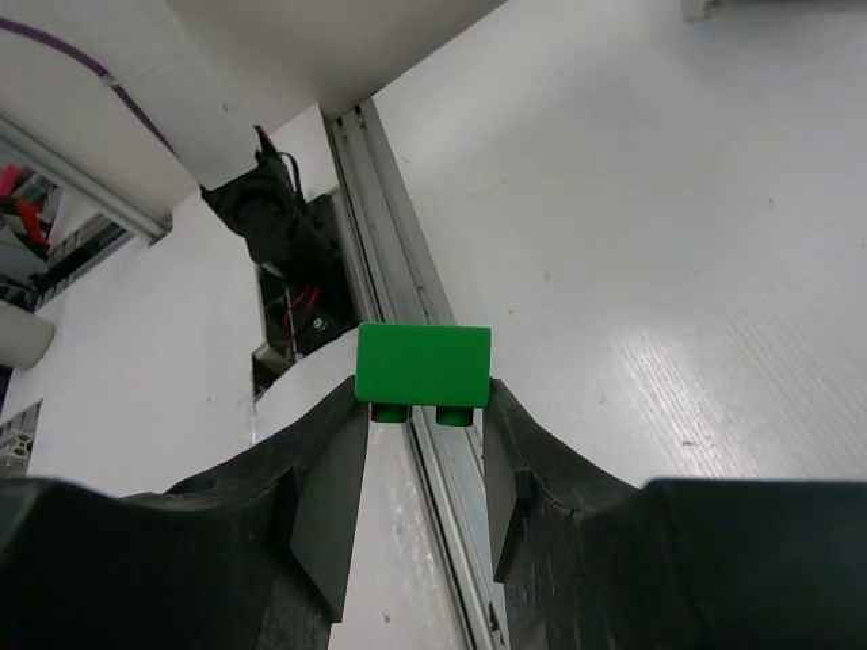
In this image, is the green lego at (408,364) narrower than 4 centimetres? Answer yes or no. Yes
